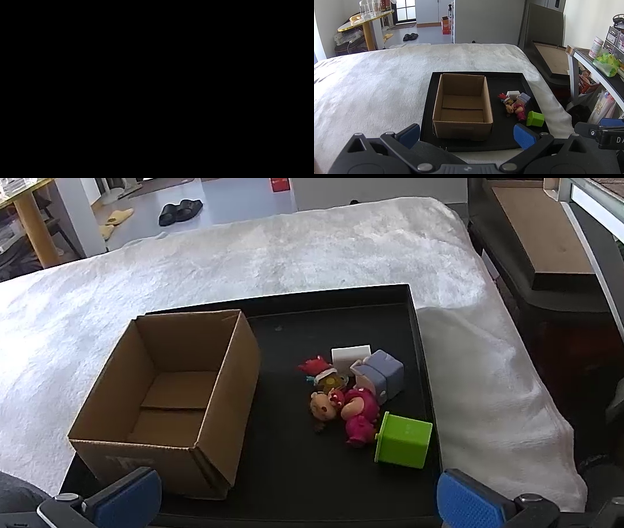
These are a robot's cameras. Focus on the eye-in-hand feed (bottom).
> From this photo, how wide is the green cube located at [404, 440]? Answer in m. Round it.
Something like 0.05 m.
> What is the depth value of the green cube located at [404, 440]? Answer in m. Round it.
The camera is 0.36 m from the green cube located at [404, 440].
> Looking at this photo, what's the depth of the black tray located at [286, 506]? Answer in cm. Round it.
The black tray located at [286, 506] sits about 37 cm away.
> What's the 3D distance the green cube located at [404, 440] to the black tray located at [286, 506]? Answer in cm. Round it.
About 12 cm apart.
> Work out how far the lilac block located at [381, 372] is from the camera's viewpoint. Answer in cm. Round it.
It's about 42 cm away.
